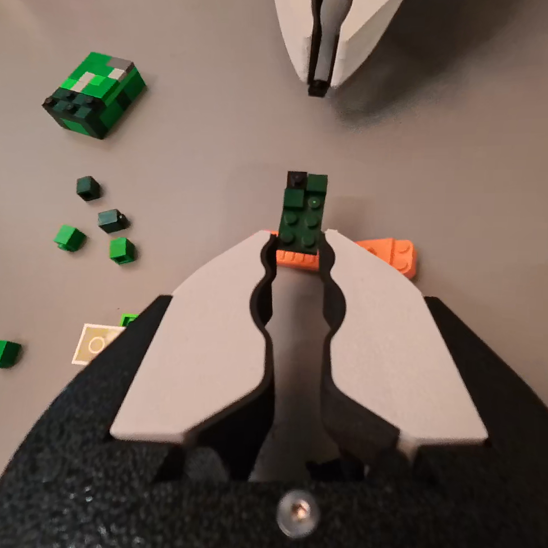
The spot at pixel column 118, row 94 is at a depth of 8.5 inches.
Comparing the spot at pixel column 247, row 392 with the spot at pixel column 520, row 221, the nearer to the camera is the spot at pixel column 247, row 392.
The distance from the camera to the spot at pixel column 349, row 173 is 7.1 inches.
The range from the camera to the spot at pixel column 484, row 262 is 6.0 inches.
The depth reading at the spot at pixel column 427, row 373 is 2.9 inches.
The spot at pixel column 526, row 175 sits 6.4 inches from the camera.
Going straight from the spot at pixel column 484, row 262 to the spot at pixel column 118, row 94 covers 8.6 inches.
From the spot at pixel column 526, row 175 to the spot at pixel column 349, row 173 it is 3.3 inches.
